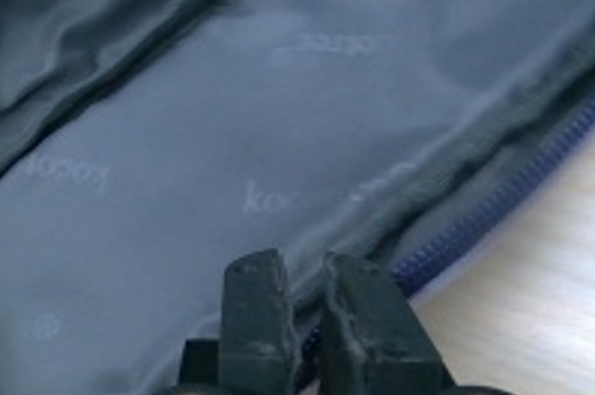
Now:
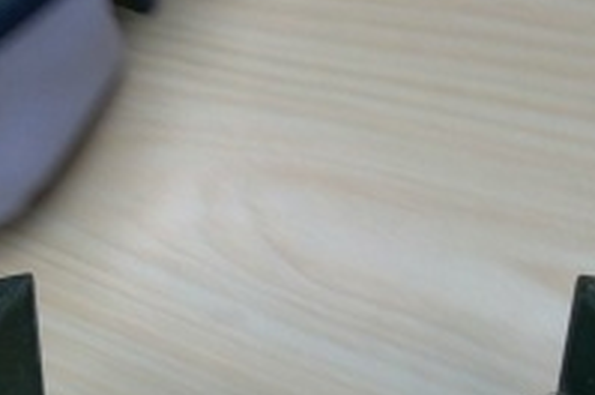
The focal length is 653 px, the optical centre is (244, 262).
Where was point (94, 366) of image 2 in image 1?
out of view
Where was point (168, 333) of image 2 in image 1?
out of view
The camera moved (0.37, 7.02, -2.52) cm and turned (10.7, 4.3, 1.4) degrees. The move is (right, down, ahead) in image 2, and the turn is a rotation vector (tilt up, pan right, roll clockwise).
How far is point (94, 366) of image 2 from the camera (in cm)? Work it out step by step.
Same point in image 1: out of view, so can't triangulate
Estimated depth: about 15.6 cm
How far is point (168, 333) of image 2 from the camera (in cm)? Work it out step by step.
Same point in image 1: out of view, so can't triangulate
Estimated depth: about 15.7 cm
